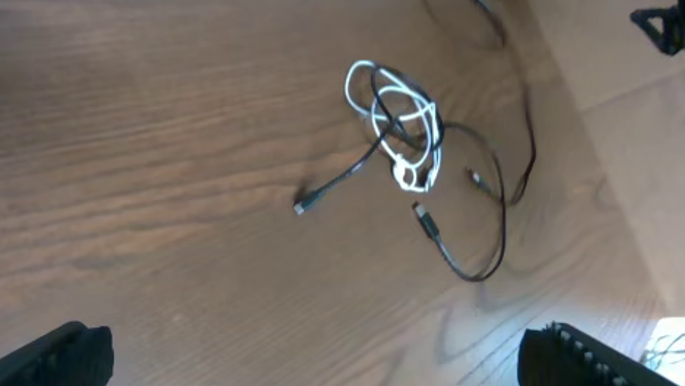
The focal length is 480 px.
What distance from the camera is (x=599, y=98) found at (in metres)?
0.847

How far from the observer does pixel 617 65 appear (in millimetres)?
813

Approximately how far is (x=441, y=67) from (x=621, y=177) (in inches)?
17.83

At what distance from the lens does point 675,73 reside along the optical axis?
766 millimetres

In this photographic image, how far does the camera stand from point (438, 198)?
0.558m

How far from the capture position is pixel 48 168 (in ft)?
1.006

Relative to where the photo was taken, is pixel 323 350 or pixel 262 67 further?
pixel 262 67

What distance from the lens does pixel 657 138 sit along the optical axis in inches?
31.87

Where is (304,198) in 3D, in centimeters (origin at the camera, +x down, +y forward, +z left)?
(0.5, 43.6, 3.5)

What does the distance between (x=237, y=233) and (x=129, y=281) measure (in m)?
0.092

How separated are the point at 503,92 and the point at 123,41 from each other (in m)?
0.546

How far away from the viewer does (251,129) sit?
1.371 feet

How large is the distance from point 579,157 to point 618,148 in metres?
0.088

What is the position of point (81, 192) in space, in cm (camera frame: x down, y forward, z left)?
(0.0, 31.6, 17.9)

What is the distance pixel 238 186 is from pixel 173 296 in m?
0.104

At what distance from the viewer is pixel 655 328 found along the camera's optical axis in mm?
835

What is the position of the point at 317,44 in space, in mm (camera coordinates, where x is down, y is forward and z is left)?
(-156, 496, 27)

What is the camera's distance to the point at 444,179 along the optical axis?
22.58 inches

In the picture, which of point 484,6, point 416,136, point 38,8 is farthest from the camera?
point 484,6

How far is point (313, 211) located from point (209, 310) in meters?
0.133

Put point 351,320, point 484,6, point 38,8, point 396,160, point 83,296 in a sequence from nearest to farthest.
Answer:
point 83,296 → point 38,8 → point 351,320 → point 396,160 → point 484,6

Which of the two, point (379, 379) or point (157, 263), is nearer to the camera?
point (157, 263)

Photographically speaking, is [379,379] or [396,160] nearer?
[379,379]
